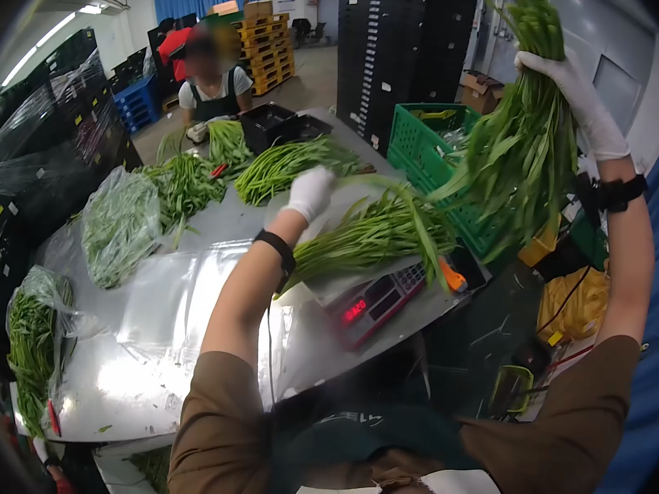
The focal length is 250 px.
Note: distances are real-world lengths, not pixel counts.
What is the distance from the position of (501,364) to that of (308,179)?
1.579 metres

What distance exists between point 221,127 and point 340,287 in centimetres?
89.5

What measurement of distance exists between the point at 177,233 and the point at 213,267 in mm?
221

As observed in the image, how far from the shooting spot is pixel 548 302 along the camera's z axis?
1250 millimetres

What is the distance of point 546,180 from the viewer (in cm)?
24.1

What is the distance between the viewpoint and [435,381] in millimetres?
1132

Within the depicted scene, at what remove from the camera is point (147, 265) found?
664mm

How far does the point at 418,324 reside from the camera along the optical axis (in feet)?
1.772

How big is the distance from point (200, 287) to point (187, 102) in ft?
3.495

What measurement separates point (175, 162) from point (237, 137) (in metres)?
0.280

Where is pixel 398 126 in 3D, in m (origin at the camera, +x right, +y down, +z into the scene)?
(0.260, -0.459, 0.857)

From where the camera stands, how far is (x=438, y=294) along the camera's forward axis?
0.563 m

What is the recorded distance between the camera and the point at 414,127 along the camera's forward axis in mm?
775

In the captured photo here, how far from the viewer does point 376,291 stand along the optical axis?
52.6 cm

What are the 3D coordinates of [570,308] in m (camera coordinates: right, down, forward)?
(1.536, 0.408, 1.022)

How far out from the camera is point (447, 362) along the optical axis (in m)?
1.217

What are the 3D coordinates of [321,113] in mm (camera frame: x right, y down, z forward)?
(-42, -599, 1025)

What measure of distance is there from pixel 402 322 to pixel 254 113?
88.6 cm
